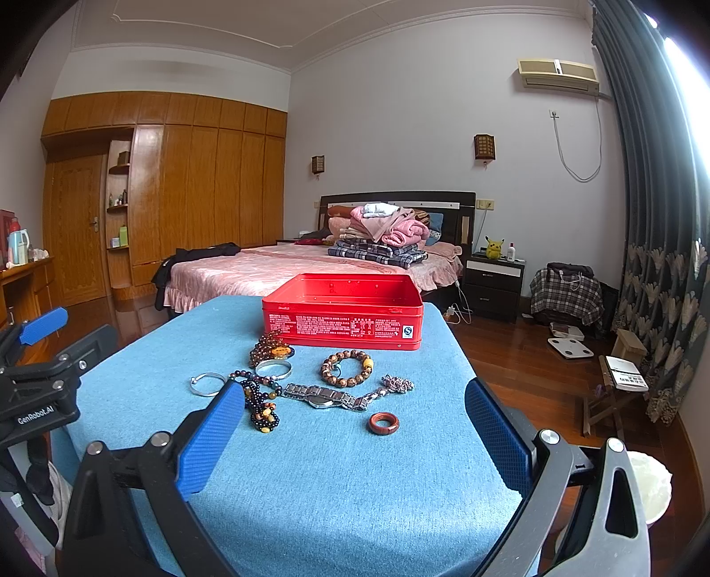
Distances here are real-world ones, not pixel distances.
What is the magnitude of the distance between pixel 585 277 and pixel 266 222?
3.898 metres

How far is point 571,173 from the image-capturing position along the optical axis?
1.589 m

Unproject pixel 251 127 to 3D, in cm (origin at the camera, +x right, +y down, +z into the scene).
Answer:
(-147.3, -248.9, 309.0)

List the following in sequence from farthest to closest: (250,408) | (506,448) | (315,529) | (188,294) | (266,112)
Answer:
(266,112) → (188,294) → (250,408) → (315,529) → (506,448)

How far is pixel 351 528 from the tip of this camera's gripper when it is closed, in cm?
11.3

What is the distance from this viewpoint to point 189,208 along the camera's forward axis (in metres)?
2.762

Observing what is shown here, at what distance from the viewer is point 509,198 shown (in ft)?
6.660

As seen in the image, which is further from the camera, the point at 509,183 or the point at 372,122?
the point at 372,122

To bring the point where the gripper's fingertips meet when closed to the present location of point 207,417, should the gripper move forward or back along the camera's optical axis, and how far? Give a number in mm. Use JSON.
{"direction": "back", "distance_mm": 52}

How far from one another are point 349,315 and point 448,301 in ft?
5.998

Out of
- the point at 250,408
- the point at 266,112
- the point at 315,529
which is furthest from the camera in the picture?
the point at 266,112

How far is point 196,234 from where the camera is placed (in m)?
2.922

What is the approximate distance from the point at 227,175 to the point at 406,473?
12.489 ft

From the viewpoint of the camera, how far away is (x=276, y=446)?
0.210 m

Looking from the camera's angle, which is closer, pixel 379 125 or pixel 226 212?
pixel 379 125

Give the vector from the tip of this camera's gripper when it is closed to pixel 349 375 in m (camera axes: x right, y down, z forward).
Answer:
(-0.008, 0.054, 0.200)

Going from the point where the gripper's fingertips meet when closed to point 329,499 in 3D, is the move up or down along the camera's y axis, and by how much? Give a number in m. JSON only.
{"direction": "down", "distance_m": 0.106}

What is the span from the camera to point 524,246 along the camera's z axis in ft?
6.728

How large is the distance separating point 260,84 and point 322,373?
4454 millimetres

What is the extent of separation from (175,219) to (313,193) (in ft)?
6.057

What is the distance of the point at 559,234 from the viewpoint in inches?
71.28

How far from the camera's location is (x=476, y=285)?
2.021 metres

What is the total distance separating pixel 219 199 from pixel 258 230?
30.08 inches

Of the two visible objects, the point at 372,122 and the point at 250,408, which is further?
the point at 372,122

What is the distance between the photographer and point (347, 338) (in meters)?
0.399

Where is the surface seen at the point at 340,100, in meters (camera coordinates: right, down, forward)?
(-0.190, -2.624, 2.838)

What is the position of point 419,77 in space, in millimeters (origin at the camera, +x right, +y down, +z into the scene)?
(700, -2446, 2155)
